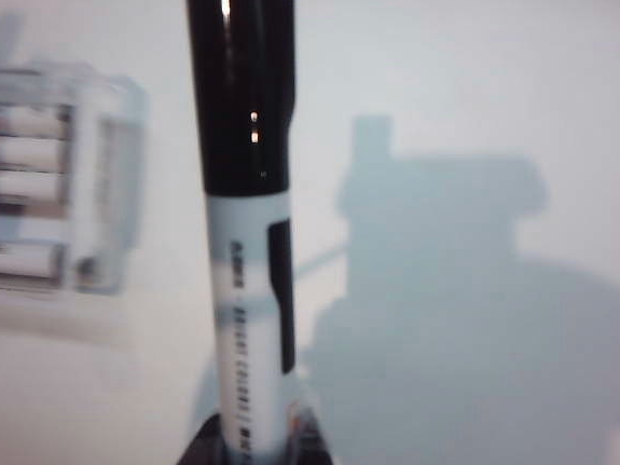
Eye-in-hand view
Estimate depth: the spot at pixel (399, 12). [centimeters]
Somewhere near 22.5 cm.

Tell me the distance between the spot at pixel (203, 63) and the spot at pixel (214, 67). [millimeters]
2 mm or so.

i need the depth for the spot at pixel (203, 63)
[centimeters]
The depth is 6.5 cm.

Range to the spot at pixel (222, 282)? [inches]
That's 2.8 in.

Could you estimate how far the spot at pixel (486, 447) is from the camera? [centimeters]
Its depth is about 20.9 cm.

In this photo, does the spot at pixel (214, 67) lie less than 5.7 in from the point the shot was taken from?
Yes

